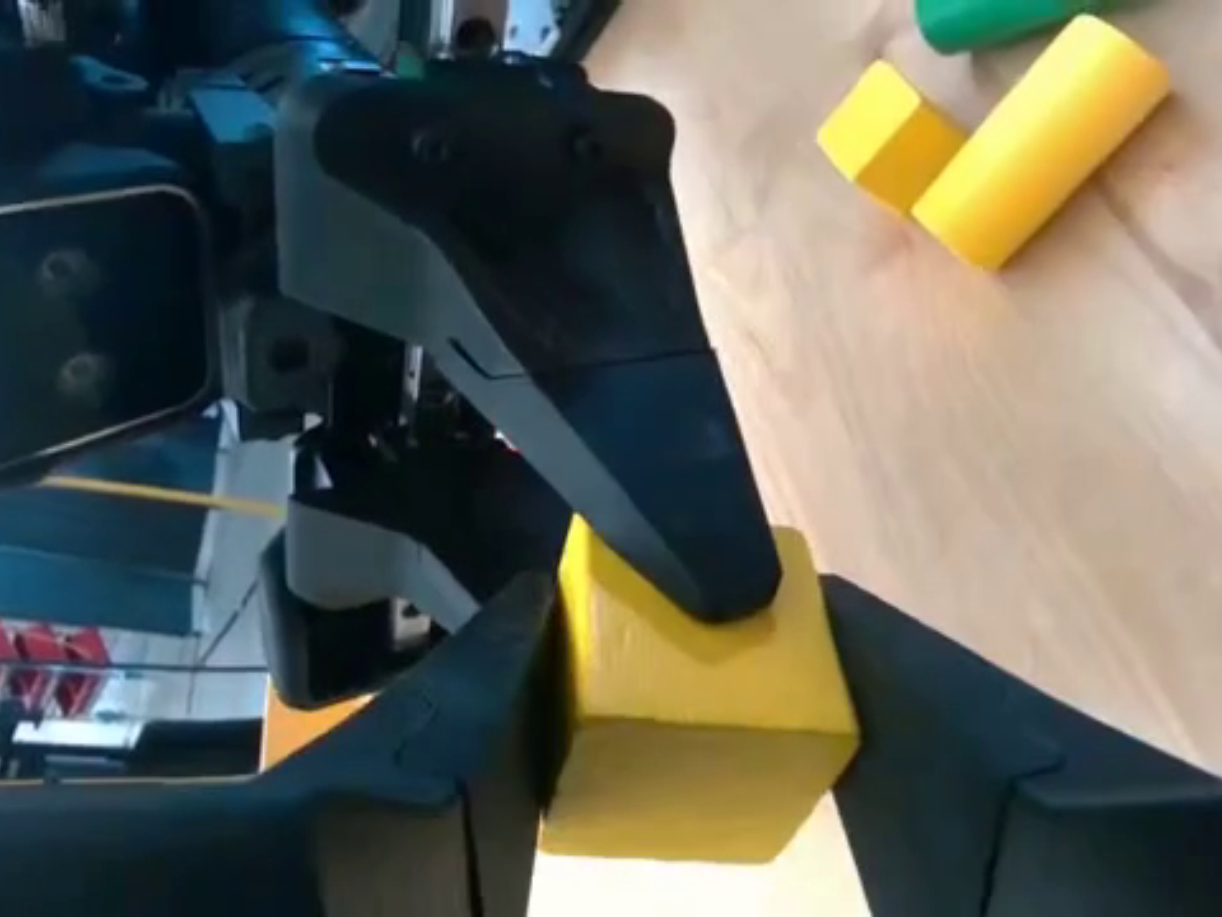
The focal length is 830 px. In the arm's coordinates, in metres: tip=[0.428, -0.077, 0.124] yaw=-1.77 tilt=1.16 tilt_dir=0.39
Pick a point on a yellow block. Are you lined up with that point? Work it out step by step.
Yellow block: pixel (711, 734)
Going straight down, the gripper lands at: (1139, 734)
Gap right in the image ≈ 0.015 m, ignoring height (the point only appears left of the landing spot because of the viewpoint)
Gap up in the image ≈ -0.020 m
Image right, in the arm's axes = (cos(yaw), sin(yaw)) = (cos(-1.77), sin(-1.77)) = (-0.198, -0.980)
Image up, in the arm's axes = (-sin(yaw), cos(yaw)) = (0.980, -0.198)
Move = gap right × image right + gap up × image up = 0.015 × (-0.198, -0.980) + (-0.020) × (0.980, -0.198) = (-0.023, -0.011) m
Target = tip + move = (0.428, -0.077) + (-0.023, -0.011) = (0.405, -0.088) m
Distance to move = √((-0.023)² + (-0.011)²) = 0.025 m
Lined up (within 0.02 m)? 0.025 ≥ 0.02, so no
